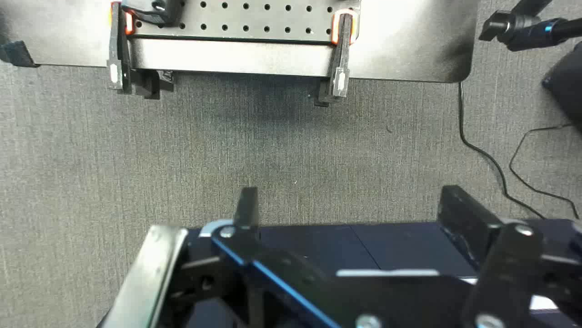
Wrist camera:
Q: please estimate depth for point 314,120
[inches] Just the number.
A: 46.6
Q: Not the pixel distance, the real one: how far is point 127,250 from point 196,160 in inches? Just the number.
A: 16.8
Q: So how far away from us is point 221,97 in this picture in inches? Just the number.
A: 45.5
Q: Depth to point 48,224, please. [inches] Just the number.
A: 47.3
